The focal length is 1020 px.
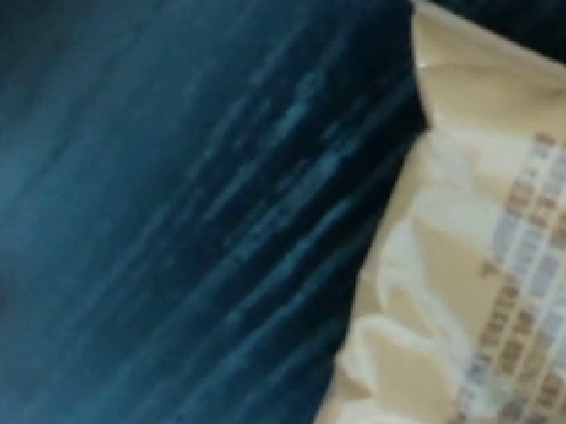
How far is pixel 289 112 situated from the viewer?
125 millimetres

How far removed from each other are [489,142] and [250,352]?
0.151 ft

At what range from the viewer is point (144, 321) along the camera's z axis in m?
0.139

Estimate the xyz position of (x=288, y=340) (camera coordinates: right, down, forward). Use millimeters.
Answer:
(1, 17, 134)

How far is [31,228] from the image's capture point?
141 millimetres

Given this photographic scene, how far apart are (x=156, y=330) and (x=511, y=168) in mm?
56

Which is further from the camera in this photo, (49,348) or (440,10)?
(49,348)

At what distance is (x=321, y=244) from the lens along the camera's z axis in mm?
128

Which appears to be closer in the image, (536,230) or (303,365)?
(536,230)

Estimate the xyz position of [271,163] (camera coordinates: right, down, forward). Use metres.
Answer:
(-0.001, -0.006, 0.127)

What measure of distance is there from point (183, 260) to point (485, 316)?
0.043 metres

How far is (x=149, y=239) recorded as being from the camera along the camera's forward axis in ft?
0.445

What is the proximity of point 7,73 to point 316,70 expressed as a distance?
0.135 feet

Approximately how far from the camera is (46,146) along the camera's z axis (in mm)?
137

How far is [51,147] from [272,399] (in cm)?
4.4

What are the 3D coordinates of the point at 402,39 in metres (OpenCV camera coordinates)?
(0.014, -0.020, 0.118)

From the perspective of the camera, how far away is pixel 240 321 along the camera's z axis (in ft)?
0.443

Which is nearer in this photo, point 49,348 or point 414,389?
point 414,389

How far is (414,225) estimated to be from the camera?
113mm

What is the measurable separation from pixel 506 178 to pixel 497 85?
0.010 metres

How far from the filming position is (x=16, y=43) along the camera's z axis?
13.4 centimetres
